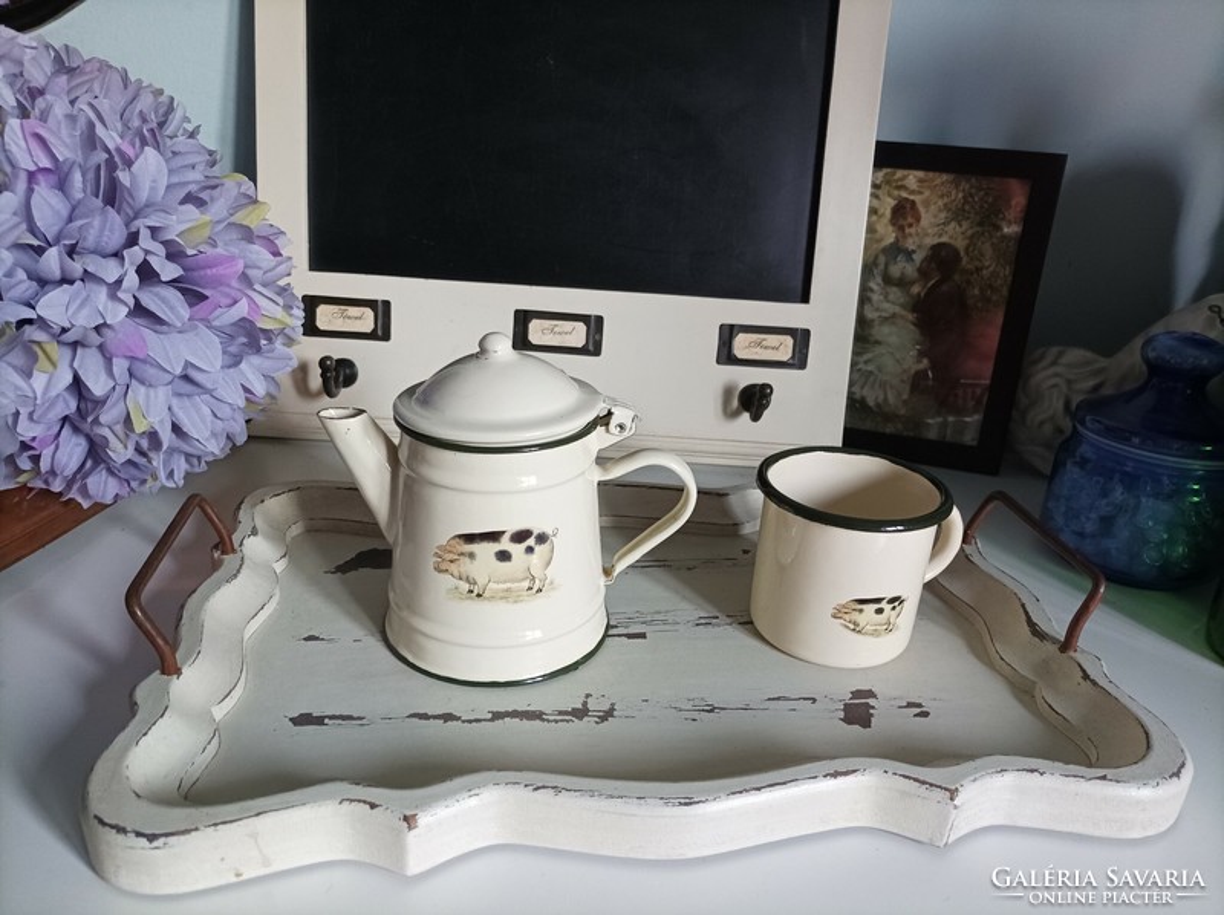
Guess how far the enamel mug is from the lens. 60.9 cm
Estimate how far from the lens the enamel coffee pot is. 58.9 cm
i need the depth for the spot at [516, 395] 58.6 cm
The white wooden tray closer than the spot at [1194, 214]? yes
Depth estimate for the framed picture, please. 82.7 cm
